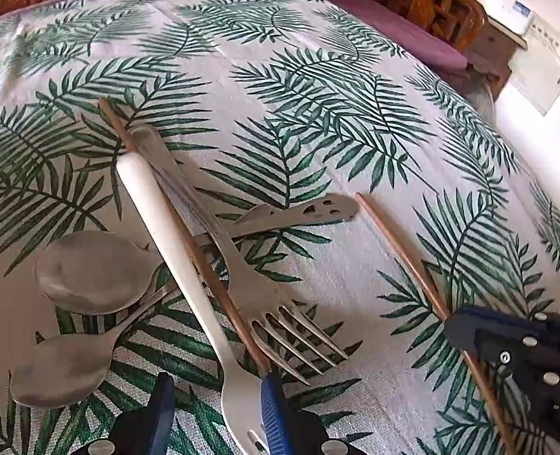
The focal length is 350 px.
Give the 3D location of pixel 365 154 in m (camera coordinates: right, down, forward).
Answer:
(0.060, -0.052, 0.235)

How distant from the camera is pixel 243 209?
0.176 meters

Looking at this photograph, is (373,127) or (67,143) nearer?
(67,143)

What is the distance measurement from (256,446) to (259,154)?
0.517 ft

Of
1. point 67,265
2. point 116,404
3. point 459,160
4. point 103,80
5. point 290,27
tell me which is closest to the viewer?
point 116,404

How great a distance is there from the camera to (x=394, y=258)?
0.182 m

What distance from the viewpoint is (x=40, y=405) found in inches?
3.73

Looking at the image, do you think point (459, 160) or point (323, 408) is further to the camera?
point (459, 160)

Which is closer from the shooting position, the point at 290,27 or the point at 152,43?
the point at 152,43

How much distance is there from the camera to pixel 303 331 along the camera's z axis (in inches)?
5.63

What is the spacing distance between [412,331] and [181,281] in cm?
11.2

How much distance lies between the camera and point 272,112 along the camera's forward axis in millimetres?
238

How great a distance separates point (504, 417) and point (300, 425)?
0.141 metres

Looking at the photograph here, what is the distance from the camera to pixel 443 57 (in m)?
0.895

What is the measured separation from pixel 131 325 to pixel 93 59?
0.258 meters

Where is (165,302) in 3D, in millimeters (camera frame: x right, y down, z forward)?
(-48, 31, 136)

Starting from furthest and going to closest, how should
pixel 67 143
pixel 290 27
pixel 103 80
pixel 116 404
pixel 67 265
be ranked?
pixel 290 27 → pixel 103 80 → pixel 67 143 → pixel 67 265 → pixel 116 404

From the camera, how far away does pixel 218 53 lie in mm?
289

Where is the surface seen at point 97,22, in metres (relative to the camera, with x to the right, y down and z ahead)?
(-0.194, -0.257, 0.318)

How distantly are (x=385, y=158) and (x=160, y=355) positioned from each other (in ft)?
0.643

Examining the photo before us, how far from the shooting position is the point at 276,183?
19.4 cm

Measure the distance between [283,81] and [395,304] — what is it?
0.197 metres

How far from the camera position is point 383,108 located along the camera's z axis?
0.288 m
